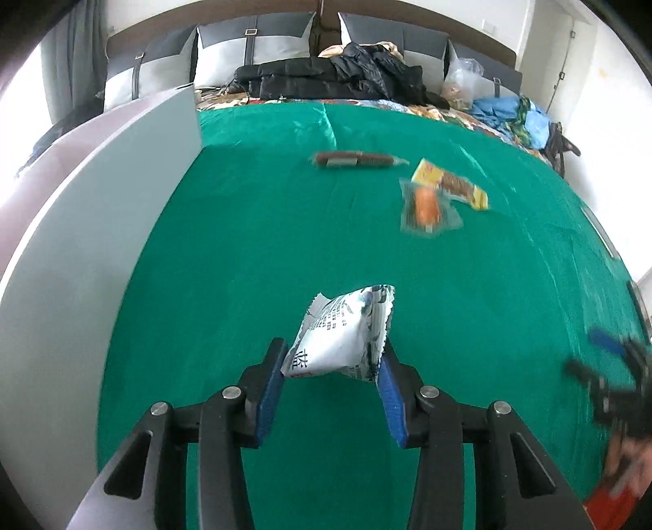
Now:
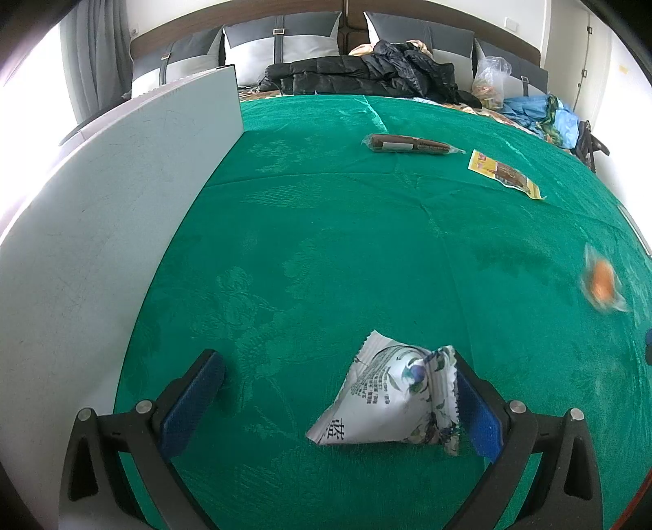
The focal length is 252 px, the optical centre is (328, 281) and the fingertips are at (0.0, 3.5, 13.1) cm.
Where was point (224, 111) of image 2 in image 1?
[182, 134]
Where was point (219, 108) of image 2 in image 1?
[177, 132]
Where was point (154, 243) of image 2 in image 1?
[123, 265]
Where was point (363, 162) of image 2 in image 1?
[307, 179]
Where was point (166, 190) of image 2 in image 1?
[131, 216]
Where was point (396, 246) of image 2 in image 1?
[323, 264]
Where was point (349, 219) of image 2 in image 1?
[285, 240]
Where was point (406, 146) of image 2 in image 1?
[350, 161]
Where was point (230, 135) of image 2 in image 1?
[189, 153]
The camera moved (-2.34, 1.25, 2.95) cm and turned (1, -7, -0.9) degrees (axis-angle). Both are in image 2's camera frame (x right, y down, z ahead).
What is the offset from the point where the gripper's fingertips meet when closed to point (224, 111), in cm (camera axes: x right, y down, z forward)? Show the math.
Match in image 1: (182, 134)
Lens distortion: noticeable, but triangulation still works here
With the camera's turn undone = (182, 134) rotated by (-1, 7, 0.9) degrees = (224, 146)
Parallax in y = 146 - 111 = 35 px
Pixels from centre = 146 - 281 = -135 px
Depth = (focal length * move down - pixels from centre * move ahead) / parallax = (252 * 1.25 - (-135) * 2.95) / 35 = (315 - (-398.25)) / 35 = 713.25 / 35 = 20.4 cm
Right of the camera ~ -10.9 cm
Down from the camera ~ -17.8 cm
Offset = (right, down, depth) - fingertips = (-10.9, -17.8, 20.4) - (0.0, 3.5, 13.1) = (-10.9, -21.3, 7.3) cm
Between the fingers? no
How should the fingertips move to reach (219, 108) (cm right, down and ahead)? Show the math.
Match in image 1: (177, 132)
Lens distortion: noticeable, but triangulation still works here
With the camera's turn undone = (177, 132) rotated by (-1, 7, 0.9) degrees = (219, 145)
Parallax in y = 145 - 108 = 37 px
Pixels from centre = 145 - 281 = -136 px
Depth = (focal length * move down - pixels from centre * move ahead) / parallax = (252 * 1.25 - (-136) * 2.95) / 37 = (315 - (-401.2)) / 37 = 716.2 / 37 = 19.4 cm
Right of the camera ~ -11.1 cm
Down from the camera ~ -17.6 cm
Offset = (right, down, depth) - fingertips = (-11.1, -17.6, 19.4) - (0.0, 3.5, 13.1) = (-11.1, -21.1, 6.3) cm
Between the fingers? no
